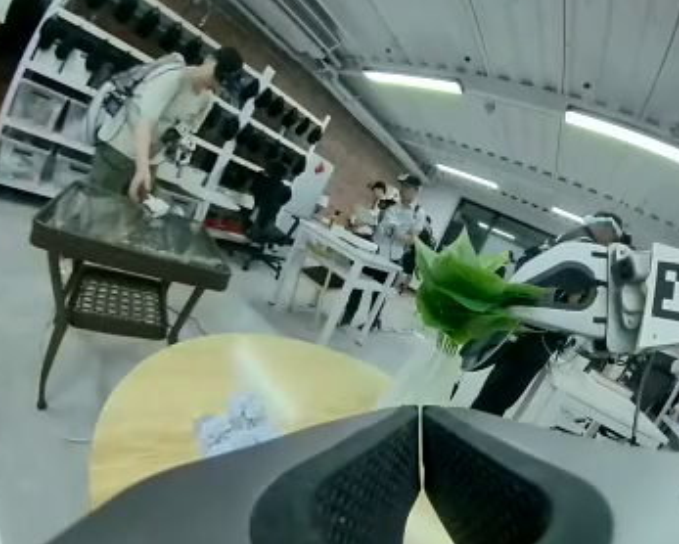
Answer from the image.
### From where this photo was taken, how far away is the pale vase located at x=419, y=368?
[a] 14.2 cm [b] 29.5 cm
b

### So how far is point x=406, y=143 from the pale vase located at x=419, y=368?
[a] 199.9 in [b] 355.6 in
a

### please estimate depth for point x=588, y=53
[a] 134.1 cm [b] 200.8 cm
a

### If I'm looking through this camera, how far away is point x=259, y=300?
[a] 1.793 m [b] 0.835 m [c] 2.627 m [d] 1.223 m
c

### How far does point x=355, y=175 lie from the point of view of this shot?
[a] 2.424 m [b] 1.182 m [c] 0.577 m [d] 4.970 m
d

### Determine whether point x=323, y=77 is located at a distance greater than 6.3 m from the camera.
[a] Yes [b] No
b

